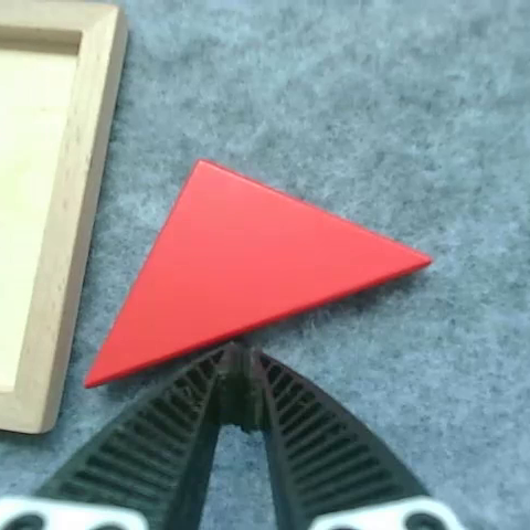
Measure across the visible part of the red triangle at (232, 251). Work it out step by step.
Real size ~ 4.7 cm
Edges: (200, 160), (260, 327)
Size in pixels = sqrt((260 - 200)**2 + (327 - 160)**2) = 177 px
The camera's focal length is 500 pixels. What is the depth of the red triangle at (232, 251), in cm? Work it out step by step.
Distance from the camera = focal length * real size / size in pixels = 500 * 4.7 / 177 = 13.3 cm
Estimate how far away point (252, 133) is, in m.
0.142
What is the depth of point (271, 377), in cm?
11.5
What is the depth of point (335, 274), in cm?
12.6
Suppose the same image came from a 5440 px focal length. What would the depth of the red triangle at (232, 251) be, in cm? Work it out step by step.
Distance from the camera = focal length * real size / size in pixels = 5440 * 4.7 / 177 = 144.5 cm
